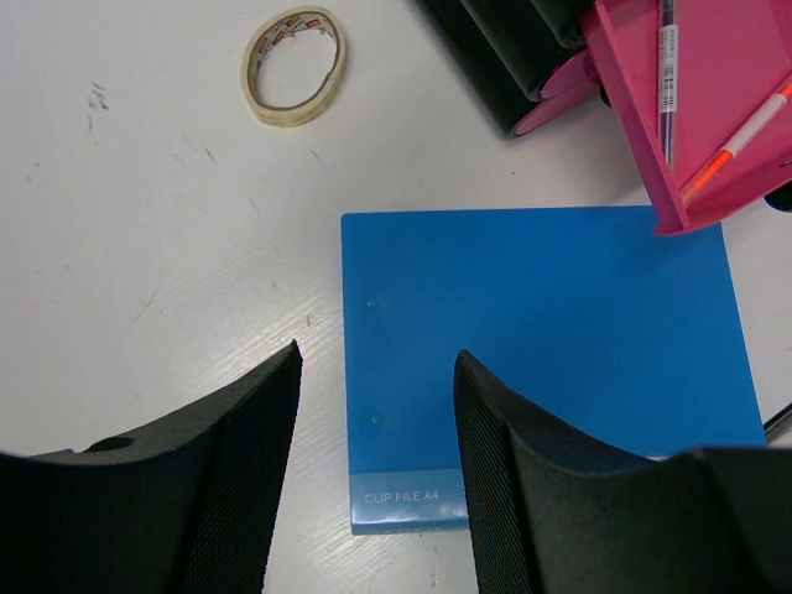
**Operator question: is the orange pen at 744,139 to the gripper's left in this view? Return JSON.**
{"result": false}

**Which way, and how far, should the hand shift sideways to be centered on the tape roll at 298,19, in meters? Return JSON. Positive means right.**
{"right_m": -0.078}

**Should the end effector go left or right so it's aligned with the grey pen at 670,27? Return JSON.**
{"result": "right"}

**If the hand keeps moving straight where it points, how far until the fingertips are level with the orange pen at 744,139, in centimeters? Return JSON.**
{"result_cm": 18.0}

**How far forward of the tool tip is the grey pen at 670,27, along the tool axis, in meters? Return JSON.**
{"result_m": 0.216}

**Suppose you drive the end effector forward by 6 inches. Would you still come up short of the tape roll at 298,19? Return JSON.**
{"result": true}

